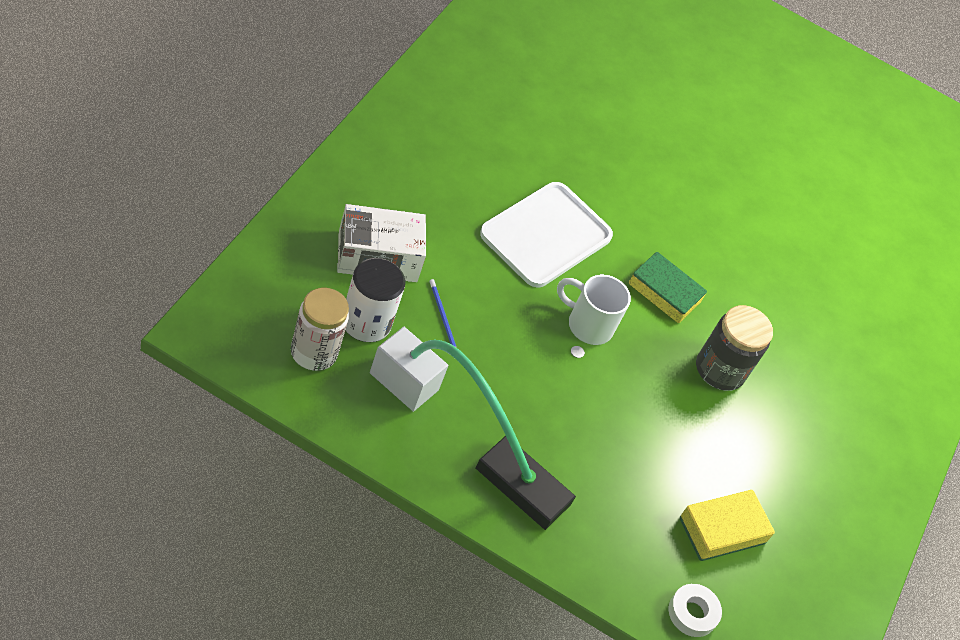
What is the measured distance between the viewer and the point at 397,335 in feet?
6.83

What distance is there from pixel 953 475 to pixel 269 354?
168.3cm

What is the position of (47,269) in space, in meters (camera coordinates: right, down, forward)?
(-0.840, -0.098, 2.908)

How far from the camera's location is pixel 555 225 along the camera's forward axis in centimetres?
236.0

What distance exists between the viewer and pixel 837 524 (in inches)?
84.97

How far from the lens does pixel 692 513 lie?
2.07 metres

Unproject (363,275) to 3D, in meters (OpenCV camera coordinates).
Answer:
(-0.162, -0.062, 2.077)

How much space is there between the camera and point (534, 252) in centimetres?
231.7

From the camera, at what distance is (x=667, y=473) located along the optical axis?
2140 mm

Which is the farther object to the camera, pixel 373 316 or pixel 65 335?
pixel 65 335

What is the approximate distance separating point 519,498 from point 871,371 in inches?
25.94

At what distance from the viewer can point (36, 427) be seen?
2.71m

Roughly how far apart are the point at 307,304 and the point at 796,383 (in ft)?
2.55

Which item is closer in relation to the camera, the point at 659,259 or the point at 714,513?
the point at 714,513

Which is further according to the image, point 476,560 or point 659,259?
point 476,560

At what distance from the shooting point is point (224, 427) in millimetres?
2798

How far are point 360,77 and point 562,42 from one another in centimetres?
89.7
